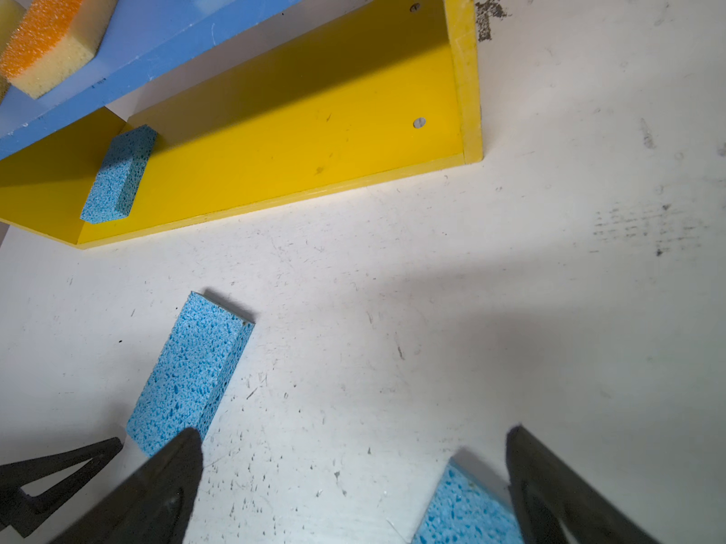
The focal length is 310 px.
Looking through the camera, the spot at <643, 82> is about 8 in away.
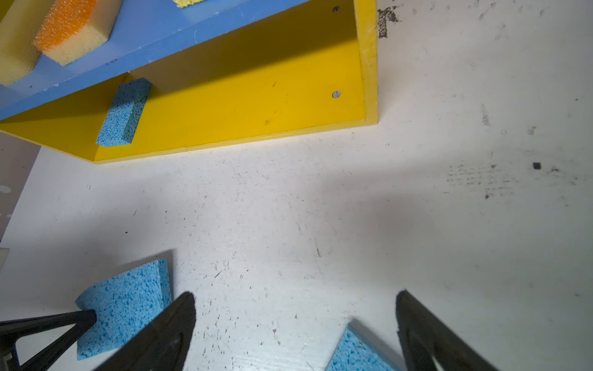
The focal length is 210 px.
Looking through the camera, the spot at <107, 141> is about 14 in away.
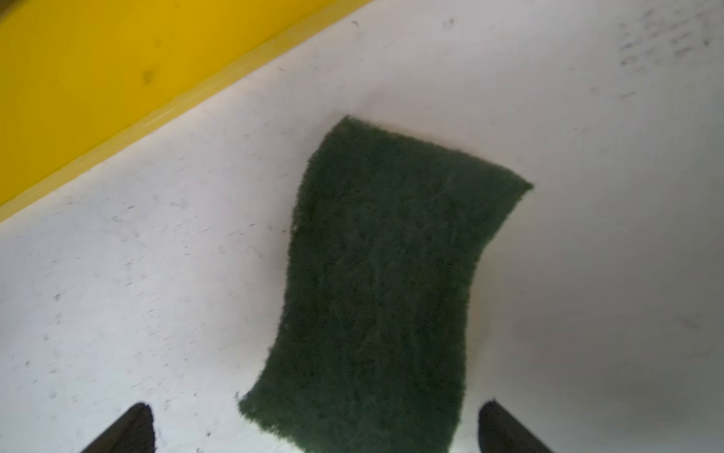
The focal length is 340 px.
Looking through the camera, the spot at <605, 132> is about 5 in away.
